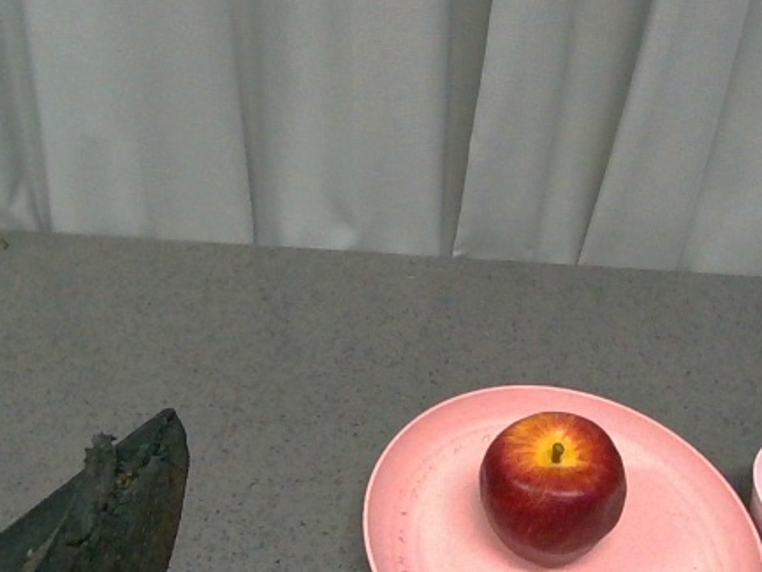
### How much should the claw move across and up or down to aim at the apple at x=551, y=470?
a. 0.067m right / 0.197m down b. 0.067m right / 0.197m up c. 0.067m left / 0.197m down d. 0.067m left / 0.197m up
a

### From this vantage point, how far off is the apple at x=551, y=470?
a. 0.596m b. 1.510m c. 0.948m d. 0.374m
d

